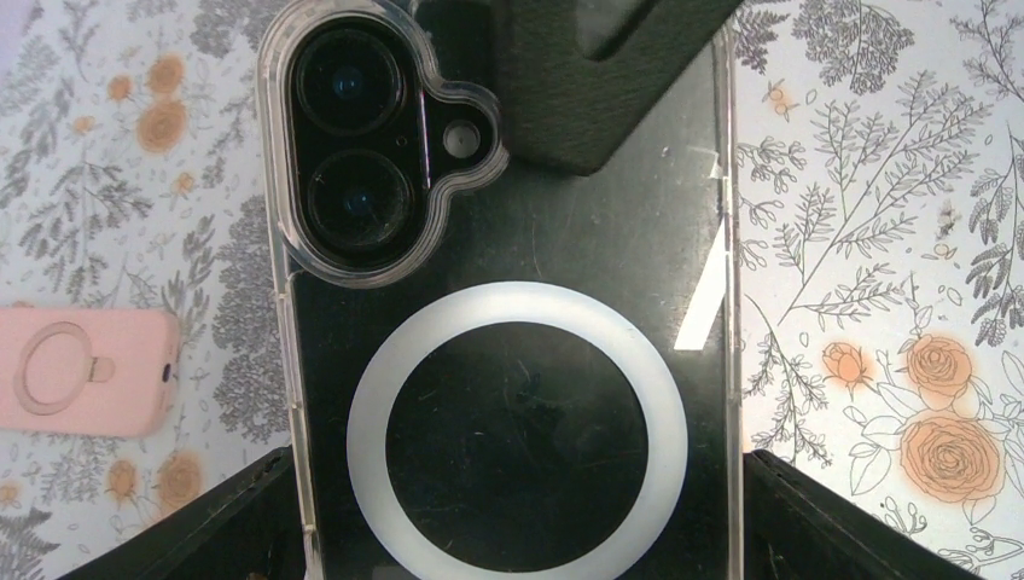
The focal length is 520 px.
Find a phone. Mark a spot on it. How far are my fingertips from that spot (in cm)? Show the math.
Where the fingertips would meet: pixel (524, 477), depth ≈ 9.5 cm
Phone: pixel (87, 359), depth ≈ 31.5 cm
Ahead = object depth - fingertip depth = 31.5 - 9.5 = 22.0 cm
Right of the fingertips ≈ -26.2 cm
Down from the fingertips ≈ 0.9 cm
Straight-line distance = sqrt(ahead^2 + right^2 + down^2) = sqrt(22.0^2 + (-26.2)^2 + 0.9^2) = 34.2 cm
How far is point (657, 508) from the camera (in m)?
0.083
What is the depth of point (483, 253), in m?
0.081
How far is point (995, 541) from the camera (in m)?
0.223
